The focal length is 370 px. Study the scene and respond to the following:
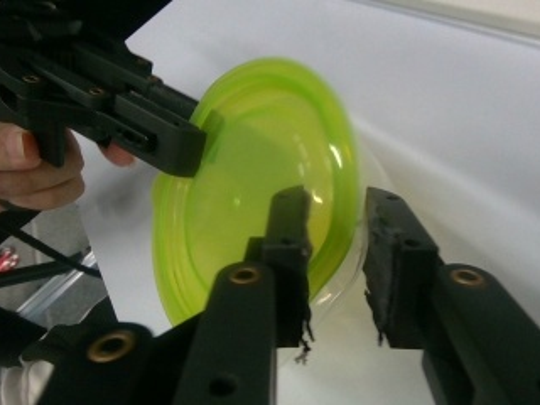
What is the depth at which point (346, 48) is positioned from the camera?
0.831 feet

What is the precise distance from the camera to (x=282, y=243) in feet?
0.25

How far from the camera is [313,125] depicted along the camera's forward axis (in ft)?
0.42

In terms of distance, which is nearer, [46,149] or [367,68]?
[46,149]

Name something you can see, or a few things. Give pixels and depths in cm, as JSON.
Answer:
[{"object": "lid", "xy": [253, 144], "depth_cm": 14.3}]

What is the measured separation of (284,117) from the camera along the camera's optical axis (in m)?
0.14

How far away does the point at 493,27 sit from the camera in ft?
0.64

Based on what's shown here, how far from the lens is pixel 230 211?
14.3cm

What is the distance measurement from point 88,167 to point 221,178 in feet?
0.77

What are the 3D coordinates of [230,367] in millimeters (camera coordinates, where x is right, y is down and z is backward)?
(-5, 22, -49)

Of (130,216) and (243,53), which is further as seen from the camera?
(243,53)

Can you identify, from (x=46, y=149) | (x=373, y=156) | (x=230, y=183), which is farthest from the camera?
(x=373, y=156)

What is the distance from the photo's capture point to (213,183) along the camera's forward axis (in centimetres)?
15.0

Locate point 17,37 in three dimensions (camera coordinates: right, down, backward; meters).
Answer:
(-0.108, -0.071, -0.165)

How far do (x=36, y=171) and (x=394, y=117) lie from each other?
191 mm

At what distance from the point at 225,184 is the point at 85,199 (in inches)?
8.37

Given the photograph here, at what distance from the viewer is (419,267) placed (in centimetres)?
7.0

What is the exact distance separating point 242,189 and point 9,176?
0.13m
